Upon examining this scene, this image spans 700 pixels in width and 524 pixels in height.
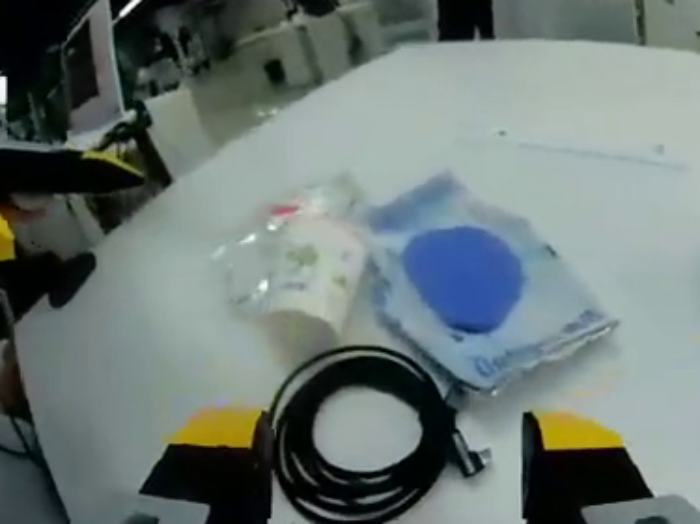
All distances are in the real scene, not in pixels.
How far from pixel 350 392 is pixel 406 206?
0.565 feet

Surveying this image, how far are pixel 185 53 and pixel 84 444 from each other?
17.740 ft

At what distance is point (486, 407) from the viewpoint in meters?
0.202

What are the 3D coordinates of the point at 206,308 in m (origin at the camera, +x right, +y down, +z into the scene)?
(-0.134, 0.044, 0.350)

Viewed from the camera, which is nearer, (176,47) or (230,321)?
(230,321)

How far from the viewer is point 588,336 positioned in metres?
0.191

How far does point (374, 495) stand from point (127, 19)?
5.580 meters

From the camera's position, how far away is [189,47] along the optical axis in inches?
171.95

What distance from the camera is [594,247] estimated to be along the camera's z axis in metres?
0.262

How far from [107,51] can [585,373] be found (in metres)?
0.754

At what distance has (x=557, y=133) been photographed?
407 mm

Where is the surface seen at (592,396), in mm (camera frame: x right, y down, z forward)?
(133, 78, 181)

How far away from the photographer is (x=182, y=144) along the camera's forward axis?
6.224 ft

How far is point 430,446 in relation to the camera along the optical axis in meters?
0.180

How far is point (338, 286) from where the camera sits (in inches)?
10.26

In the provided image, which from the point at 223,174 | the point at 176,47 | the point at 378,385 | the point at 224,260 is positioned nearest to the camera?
the point at 378,385

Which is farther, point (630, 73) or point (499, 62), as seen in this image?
point (499, 62)
